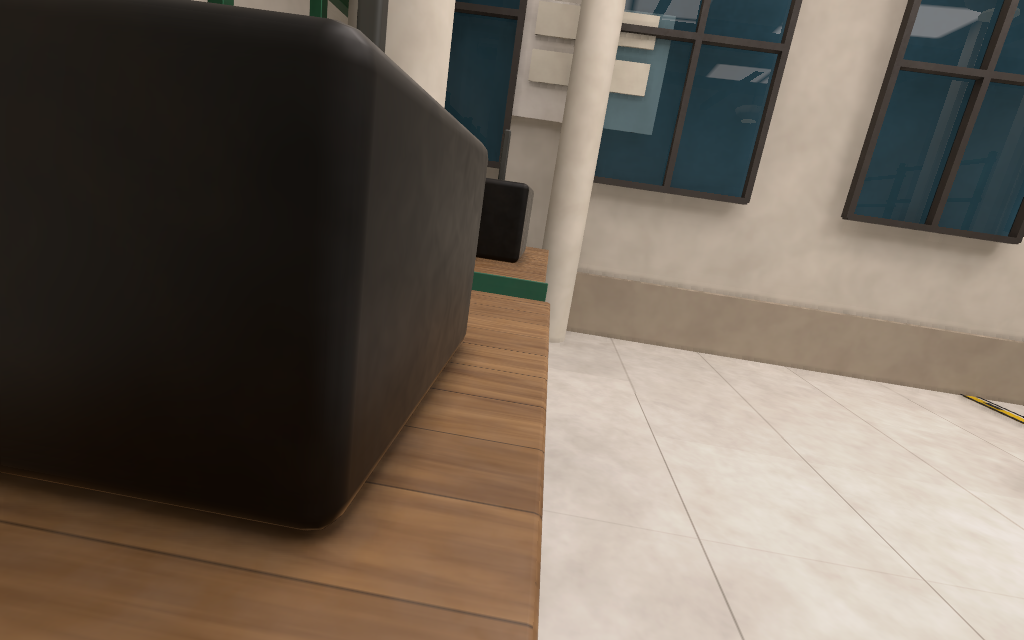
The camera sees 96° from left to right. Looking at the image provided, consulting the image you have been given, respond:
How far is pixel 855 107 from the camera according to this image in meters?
3.841

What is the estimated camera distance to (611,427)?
249.5 cm

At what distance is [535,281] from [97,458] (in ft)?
5.351

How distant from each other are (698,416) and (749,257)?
204.9 centimetres

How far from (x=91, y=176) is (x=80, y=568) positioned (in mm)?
280

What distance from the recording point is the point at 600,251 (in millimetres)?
4289

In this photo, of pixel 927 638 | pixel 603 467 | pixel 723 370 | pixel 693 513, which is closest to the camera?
pixel 927 638

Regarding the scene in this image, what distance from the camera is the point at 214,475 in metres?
0.375

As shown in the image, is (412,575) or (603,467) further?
(603,467)

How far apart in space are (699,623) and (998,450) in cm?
308.7

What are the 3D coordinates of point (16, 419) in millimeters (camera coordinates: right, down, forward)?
(-403, 81, 379)

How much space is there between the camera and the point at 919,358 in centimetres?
414.4

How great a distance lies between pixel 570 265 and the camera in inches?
148.26

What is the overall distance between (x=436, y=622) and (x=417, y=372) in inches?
11.68

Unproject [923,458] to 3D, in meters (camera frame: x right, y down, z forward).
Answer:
(2.387, 0.803, 2.701)

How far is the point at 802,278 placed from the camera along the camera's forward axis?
164.92 inches

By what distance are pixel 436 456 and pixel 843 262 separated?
4737 millimetres

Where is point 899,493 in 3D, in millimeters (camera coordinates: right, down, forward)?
(1874, 839, 2252)

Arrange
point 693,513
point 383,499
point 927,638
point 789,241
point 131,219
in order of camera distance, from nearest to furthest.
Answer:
point 131,219
point 383,499
point 927,638
point 693,513
point 789,241

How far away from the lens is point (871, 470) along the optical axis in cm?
245.0

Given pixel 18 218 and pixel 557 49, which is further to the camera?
pixel 557 49

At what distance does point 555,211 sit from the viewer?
145.08 inches
